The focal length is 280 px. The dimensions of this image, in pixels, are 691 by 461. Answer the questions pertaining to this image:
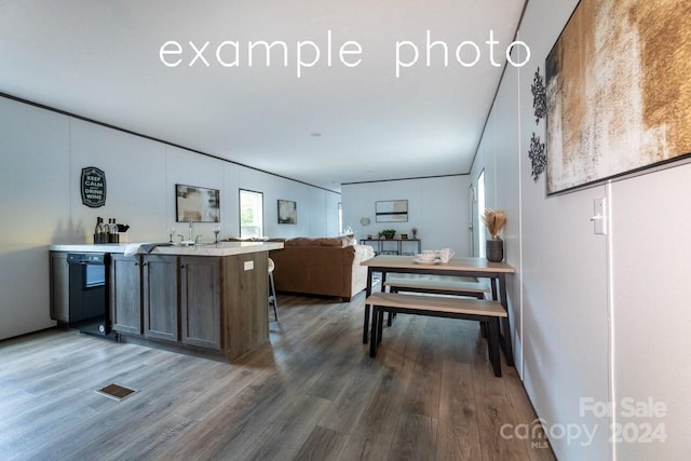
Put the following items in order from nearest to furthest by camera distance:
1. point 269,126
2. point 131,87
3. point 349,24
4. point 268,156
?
point 349,24
point 131,87
point 269,126
point 268,156

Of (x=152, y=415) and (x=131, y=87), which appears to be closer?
(x=152, y=415)

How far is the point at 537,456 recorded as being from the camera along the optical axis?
54.5 inches

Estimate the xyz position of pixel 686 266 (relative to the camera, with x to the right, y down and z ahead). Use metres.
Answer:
(0.78, 0.08, 0.65)

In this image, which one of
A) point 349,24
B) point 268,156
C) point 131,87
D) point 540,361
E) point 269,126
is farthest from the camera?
point 268,156

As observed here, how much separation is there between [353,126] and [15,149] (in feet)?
12.4

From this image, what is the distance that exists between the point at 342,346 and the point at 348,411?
3.16ft

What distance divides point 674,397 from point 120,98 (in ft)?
14.4

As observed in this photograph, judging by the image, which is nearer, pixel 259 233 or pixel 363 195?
pixel 259 233

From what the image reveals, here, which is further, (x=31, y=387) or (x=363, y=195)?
(x=363, y=195)

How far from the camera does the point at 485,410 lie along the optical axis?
67.6 inches

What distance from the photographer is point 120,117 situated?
3512 mm

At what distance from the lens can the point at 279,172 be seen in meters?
7.02

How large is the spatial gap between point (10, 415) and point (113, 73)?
2667mm

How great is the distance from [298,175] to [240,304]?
544 cm

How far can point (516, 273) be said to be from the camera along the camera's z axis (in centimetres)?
212

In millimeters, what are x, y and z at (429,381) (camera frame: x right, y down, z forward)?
(607, 1096, 2043)

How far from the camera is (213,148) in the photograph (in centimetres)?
495

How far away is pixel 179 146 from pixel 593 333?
5.53m

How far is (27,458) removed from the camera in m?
1.41

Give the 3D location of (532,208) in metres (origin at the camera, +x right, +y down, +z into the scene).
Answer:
(1.13, -0.13, 1.70)

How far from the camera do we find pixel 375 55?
233 centimetres

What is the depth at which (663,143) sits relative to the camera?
644 mm
